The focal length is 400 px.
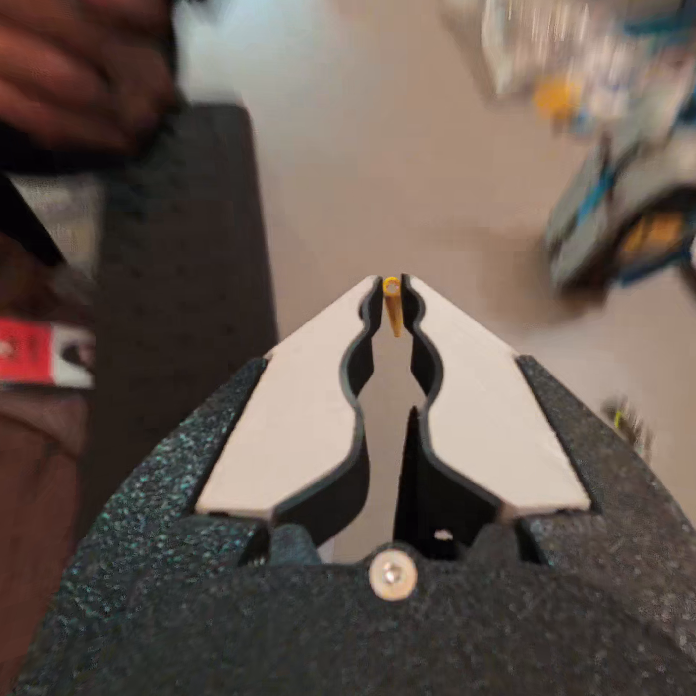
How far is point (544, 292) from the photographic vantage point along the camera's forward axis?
0.857 ft

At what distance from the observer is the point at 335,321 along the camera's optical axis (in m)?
0.108

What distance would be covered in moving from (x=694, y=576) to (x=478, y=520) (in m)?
0.030

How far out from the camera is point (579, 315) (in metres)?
0.255

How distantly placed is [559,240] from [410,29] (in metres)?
0.260

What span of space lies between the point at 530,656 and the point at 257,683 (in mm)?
30

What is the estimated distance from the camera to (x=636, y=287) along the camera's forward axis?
0.259m

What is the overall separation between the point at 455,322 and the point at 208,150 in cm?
25.6

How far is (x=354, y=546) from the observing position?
0.724 ft

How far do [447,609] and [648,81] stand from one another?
46.9 centimetres

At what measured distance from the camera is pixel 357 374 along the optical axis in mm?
104

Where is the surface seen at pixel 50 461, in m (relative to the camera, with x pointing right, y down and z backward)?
(-0.159, 0.060, -0.247)

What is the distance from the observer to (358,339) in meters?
0.101

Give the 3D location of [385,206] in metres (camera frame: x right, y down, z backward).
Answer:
(0.030, -0.107, -0.289)

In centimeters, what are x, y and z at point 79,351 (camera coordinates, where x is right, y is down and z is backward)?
(-15.8, 0.0, -26.5)

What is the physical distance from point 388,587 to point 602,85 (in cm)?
43.9

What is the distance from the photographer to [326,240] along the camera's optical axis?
281mm

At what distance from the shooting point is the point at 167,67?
0.192 m
